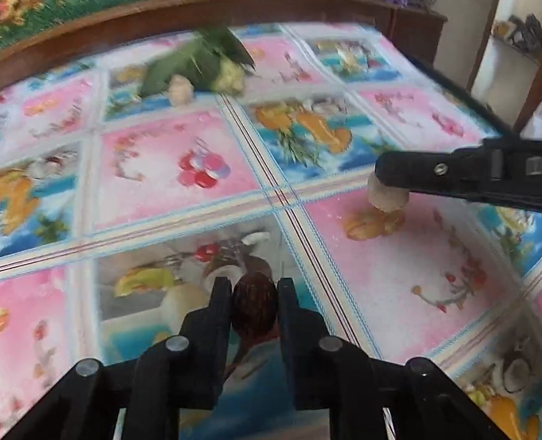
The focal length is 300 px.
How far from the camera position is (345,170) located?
23.5cm

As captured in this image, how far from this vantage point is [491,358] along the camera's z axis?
0.139m

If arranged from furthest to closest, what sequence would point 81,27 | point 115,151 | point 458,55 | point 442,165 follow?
point 458,55 > point 81,27 > point 115,151 > point 442,165

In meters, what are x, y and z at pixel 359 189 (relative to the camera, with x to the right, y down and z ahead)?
(0.068, -0.023, 0.222)

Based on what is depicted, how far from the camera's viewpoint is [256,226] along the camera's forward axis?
19.5 centimetres

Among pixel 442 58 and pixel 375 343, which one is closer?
pixel 375 343

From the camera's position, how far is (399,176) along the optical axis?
0.443 feet

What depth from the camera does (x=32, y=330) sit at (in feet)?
0.438

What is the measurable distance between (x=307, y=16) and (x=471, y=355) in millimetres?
1330

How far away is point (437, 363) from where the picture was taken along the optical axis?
0.462 feet

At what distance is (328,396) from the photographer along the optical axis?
0.214ft

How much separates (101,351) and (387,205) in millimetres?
179

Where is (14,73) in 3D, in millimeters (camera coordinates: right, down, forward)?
(-951, -541, 714)

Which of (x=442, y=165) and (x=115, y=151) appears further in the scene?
(x=115, y=151)

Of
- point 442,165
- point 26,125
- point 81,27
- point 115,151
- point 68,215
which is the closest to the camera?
point 442,165

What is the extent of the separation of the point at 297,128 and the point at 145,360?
0.795 ft

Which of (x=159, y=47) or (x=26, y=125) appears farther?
(x=159, y=47)

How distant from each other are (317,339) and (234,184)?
15.4 cm

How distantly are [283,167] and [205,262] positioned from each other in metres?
0.100

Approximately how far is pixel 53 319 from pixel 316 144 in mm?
241

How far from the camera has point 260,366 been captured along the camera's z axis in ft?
0.461

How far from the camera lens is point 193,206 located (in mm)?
203

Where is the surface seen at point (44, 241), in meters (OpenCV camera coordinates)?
(-0.164, 0.018, 0.174)
